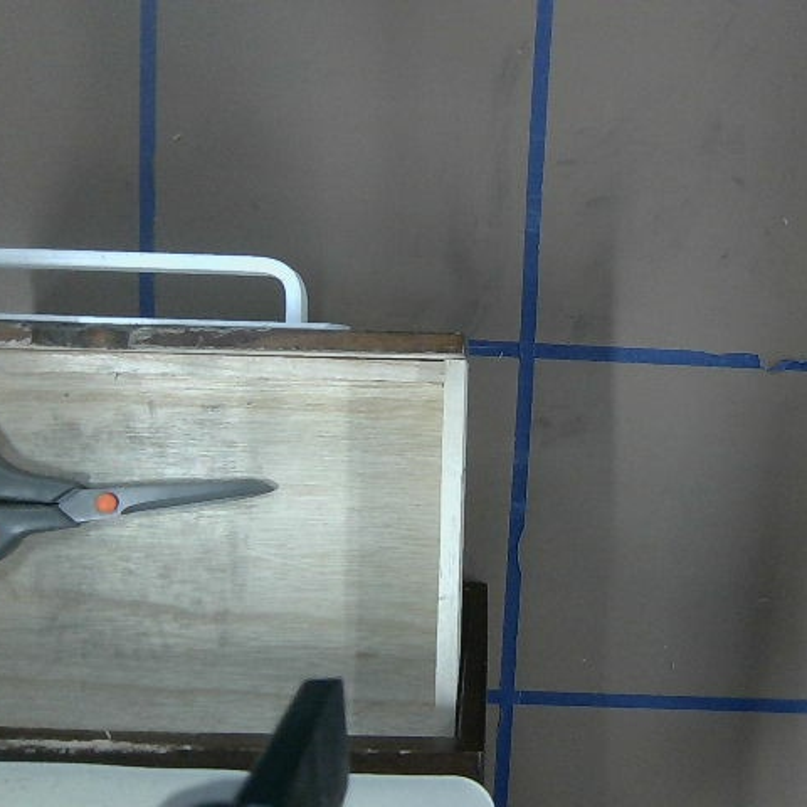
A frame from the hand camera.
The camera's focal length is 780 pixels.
- Please say distance from gripper finger tip until the scissors at (21, 503). (Unit: centimeters) Number only.
= 34.3
